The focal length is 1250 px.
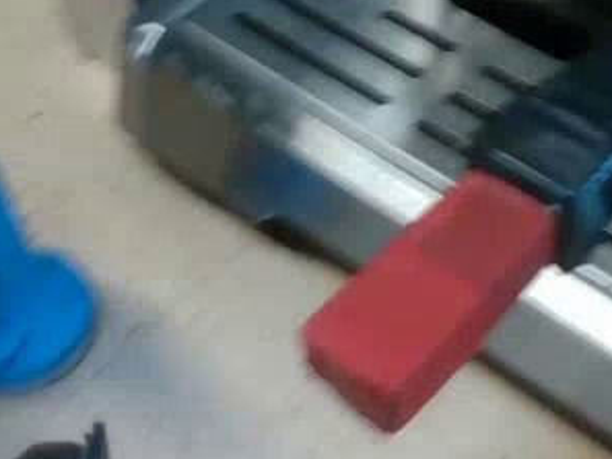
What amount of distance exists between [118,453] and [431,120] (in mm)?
135

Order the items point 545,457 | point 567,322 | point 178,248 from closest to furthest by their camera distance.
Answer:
point 567,322 → point 545,457 → point 178,248

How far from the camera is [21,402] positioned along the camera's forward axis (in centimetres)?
39.1

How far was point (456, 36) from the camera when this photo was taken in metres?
0.397

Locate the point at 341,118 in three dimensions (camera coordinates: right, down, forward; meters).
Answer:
(0.010, -0.033, 0.378)

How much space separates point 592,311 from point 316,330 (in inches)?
5.36

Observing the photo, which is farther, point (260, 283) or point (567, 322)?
point (260, 283)

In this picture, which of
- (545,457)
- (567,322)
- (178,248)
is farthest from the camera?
(178,248)

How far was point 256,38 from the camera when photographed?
1.326 feet

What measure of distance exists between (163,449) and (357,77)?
0.415 feet

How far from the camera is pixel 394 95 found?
0.382m

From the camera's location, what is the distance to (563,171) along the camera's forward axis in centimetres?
22.4

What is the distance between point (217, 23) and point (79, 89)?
9.1 cm

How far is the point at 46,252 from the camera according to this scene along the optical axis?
39.0 cm

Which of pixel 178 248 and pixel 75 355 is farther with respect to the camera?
pixel 178 248

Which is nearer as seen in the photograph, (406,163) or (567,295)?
(567,295)

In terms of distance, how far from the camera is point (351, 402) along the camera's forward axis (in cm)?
21.1

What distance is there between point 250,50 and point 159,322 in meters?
0.091

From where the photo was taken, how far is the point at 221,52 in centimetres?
40.2

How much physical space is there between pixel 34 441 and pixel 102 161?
0.373 feet

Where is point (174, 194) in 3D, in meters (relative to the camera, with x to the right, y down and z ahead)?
(-0.045, -0.012, 0.441)

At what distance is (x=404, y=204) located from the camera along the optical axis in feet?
1.174

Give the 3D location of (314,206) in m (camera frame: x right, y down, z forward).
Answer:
(0.002, -0.007, 0.384)
